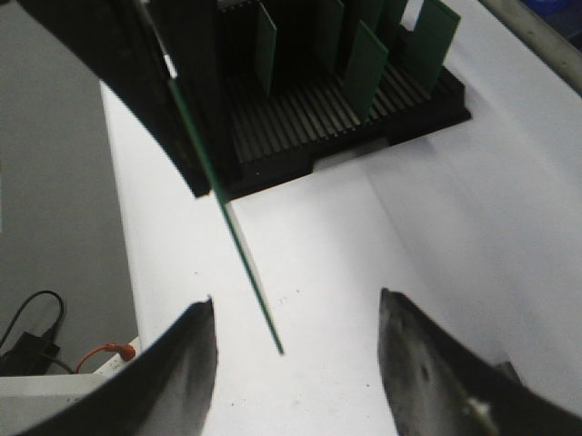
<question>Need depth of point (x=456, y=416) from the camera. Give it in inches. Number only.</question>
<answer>2.7</answer>
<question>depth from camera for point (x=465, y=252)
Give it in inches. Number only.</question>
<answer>15.2</answer>
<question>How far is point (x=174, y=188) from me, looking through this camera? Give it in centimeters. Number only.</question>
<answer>46.6</answer>
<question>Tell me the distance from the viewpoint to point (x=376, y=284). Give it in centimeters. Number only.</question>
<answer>38.2</answer>
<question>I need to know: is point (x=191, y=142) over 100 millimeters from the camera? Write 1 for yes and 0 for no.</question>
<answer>1</answer>
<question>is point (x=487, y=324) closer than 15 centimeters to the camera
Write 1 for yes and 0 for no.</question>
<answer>0</answer>
